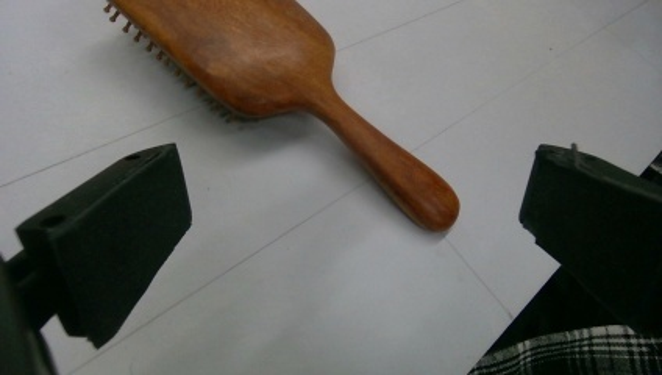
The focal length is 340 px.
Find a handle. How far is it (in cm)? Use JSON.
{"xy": [423, 196], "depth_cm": 18.4}
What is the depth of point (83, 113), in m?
0.184
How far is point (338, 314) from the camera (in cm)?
16.4
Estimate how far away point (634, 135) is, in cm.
26.9
